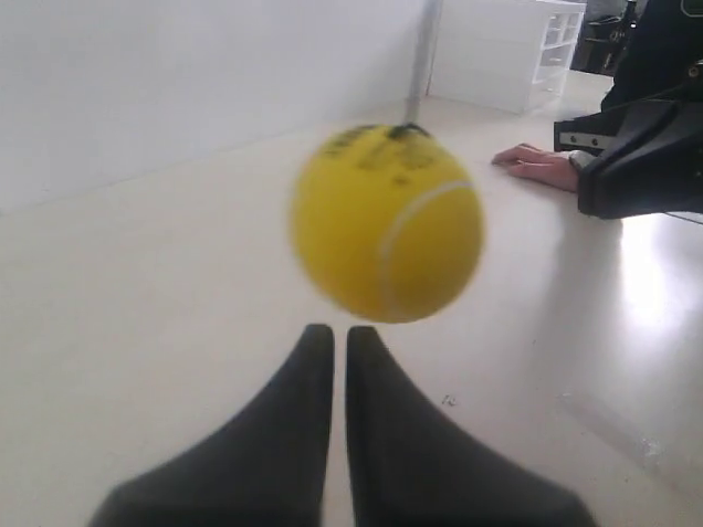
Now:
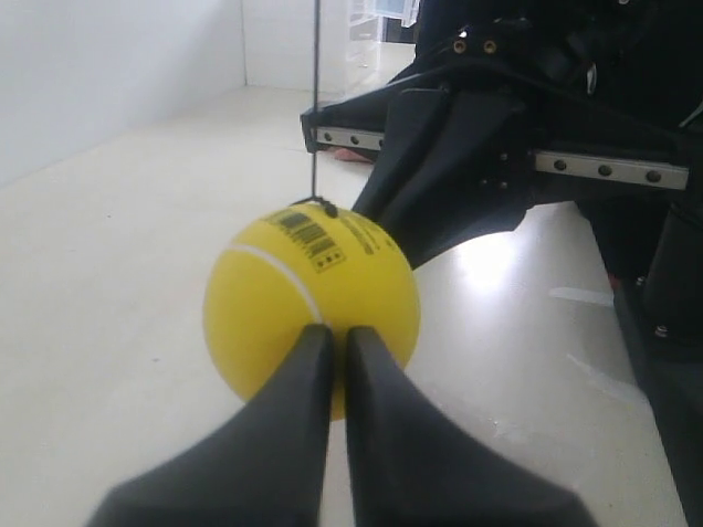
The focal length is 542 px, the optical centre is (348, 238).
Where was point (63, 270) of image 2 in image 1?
[266, 225]
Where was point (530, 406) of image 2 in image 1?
[685, 436]
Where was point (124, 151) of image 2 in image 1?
[316, 139]
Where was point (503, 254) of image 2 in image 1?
[675, 296]
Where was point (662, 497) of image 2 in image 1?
out of view
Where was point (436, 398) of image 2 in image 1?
[587, 405]
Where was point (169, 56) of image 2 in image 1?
[368, 60]
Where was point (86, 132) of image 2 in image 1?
[290, 117]
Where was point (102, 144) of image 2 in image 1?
[299, 129]
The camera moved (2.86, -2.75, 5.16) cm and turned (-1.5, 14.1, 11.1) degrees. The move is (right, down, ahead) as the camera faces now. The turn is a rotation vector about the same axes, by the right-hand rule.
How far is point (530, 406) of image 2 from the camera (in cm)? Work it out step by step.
Same point in image 1: (685, 436)
Lens distortion: small
Without the rotation = (685, 436) rotated by (1.5, -14.1, -11.1) degrees = (546, 350)
Disparity in y = 350 − 406 = -56 px
Pixels from centre = 350 − 238 = 112 px
Depth = (focal length × move down − pixels from centre × move ahead) ÷ disparity = (542 × (-2.75) − 112 × 5.16) ÷ (-56) = (-1490.5 − 577.92) ÷ (-56) = -2068.42 ÷ (-56) = 36.9 cm
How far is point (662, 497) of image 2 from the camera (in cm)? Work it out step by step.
Same point in image 1: out of view, so can't triangulate
Estimated depth ≈ 31.5 cm
